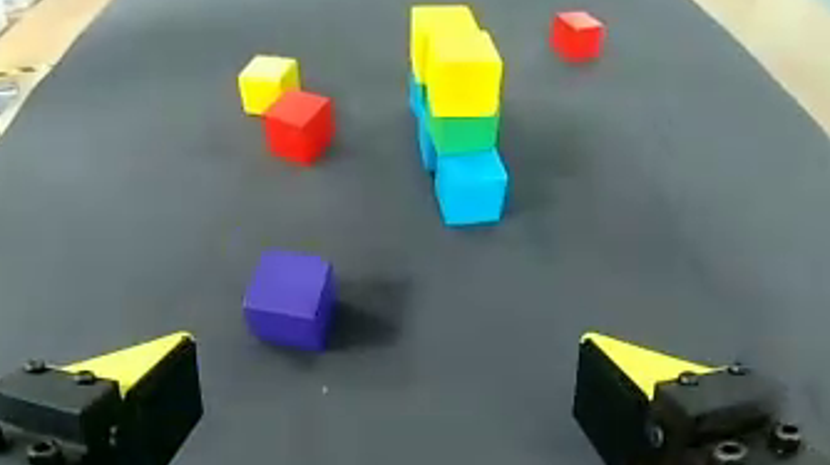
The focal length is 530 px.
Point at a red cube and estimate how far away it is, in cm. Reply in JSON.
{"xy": [299, 125], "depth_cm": 28.7}
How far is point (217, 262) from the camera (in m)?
0.248
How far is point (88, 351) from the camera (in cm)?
20.1
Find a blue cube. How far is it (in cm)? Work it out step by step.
Location: (470, 182)
Edges: (435, 193), (507, 184)
Apparent size = sqrt((507 - 435)^2 + (193 - 184)^2) = 73 px
Physical size: about 3.6 cm
Depth = focal length * physical size / apparent size = 530 * 3.6 / 73 = 26.1 cm
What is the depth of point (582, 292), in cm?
23.8
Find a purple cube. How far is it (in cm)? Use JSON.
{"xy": [287, 307], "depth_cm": 19.6}
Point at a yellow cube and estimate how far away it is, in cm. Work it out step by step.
Location: (465, 63)
Edges: (464, 33), (464, 115)
Apparent size = 115 - 33 = 82 px
Physical size: about 3.8 cm
Depth = focal length * physical size / apparent size = 530 * 3.8 / 82 = 24.6 cm
